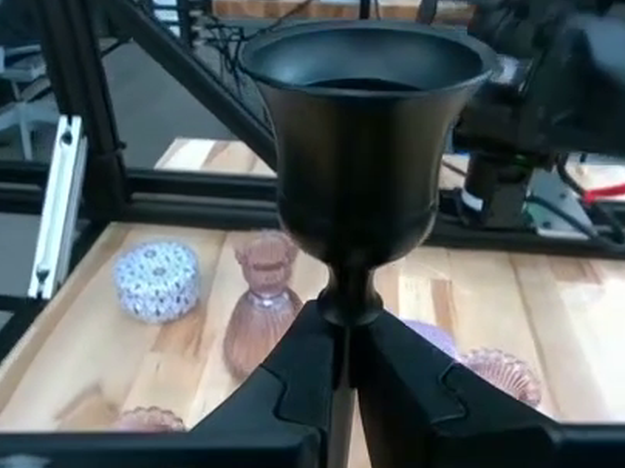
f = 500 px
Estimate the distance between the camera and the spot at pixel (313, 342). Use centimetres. 8.3
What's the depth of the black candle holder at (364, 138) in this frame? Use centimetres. 7.3
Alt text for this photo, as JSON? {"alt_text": "A gripper holds a black cup-shaped object above a wooden table with pink glassware and a round patterned container."}
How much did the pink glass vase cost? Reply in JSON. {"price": null, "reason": "can't tell from the photo"}
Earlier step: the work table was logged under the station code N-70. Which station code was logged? The station code logged was N-70.
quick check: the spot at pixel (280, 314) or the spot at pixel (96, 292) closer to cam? spot at pixel (280, 314)
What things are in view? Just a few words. Black cup-shaped object, gripper, pink glassware, patterned round container, wooden table, black frame
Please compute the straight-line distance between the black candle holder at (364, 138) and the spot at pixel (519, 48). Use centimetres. 24.4
